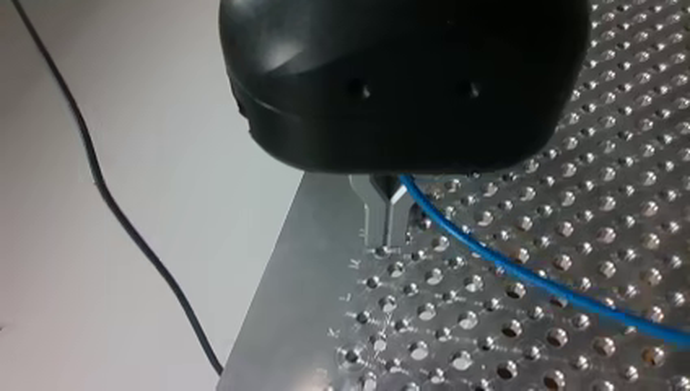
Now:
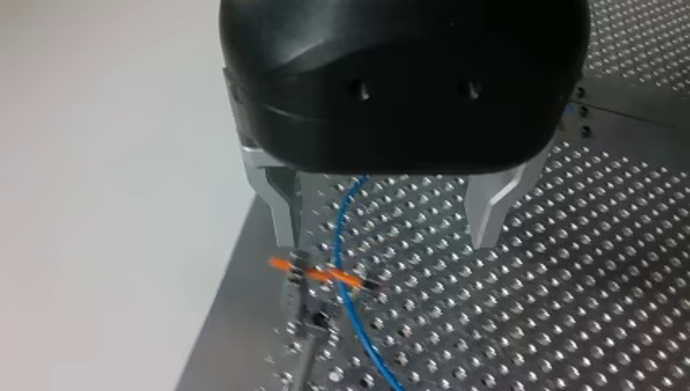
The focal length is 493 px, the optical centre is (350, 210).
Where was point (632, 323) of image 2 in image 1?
out of view
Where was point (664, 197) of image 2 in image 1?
out of view
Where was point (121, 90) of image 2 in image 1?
out of view
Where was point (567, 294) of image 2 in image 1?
out of view
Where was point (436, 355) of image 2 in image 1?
[573, 158]
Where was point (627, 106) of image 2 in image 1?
out of view
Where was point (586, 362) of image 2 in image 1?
out of view
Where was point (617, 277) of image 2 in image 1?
out of view
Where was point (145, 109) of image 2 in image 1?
out of view
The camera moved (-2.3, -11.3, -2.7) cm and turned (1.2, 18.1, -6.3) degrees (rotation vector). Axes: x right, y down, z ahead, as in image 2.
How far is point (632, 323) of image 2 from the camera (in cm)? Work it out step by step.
Match in image 1: out of view, so can't triangulate
Estimated depth ≈ 37.7 cm
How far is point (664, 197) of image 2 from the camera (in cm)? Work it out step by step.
Match in image 1: out of view, so can't triangulate
Estimated depth ≈ 46.0 cm
